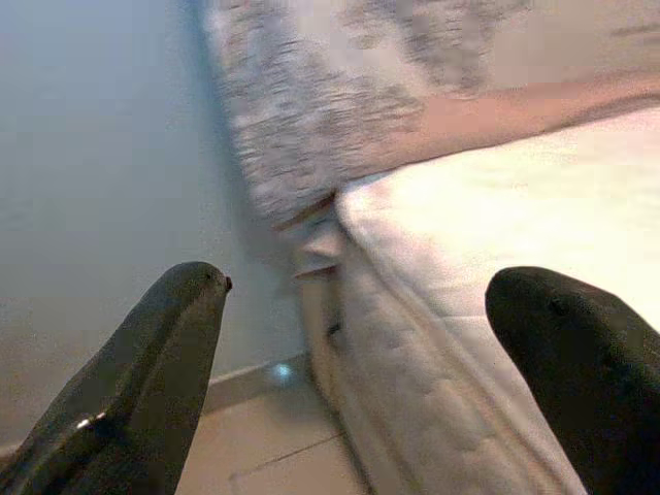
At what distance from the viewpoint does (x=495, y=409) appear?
37.2 centimetres

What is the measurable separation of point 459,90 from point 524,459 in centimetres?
49.0

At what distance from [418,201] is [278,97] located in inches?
8.85

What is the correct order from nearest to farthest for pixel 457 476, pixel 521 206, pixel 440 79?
pixel 457 476, pixel 521 206, pixel 440 79

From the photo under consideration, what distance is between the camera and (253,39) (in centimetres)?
53.2

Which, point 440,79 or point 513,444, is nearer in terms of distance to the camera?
point 513,444

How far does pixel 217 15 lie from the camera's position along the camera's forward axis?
534 mm

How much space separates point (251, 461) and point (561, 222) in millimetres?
737

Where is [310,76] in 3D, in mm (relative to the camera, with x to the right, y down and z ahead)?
(-23, -215, 539)

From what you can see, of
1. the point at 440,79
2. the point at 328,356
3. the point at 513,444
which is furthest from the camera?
the point at 328,356

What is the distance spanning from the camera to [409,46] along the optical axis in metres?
0.576

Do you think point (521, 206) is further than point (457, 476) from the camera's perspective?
Yes

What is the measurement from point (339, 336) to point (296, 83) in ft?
1.434

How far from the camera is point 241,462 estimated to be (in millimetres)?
861

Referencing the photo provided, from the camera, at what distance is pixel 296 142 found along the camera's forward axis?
0.550m

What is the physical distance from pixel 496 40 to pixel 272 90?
0.350m

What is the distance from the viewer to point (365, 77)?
1.830 ft

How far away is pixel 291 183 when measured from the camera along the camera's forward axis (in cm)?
55.9

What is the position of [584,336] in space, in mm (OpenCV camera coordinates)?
(43, 16, 71)

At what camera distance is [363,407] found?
2.328 feet

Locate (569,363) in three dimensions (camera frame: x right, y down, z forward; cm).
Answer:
(4.3, 2.1, 7.6)

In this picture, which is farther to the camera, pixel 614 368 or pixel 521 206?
pixel 521 206

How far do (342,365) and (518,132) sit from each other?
495 mm
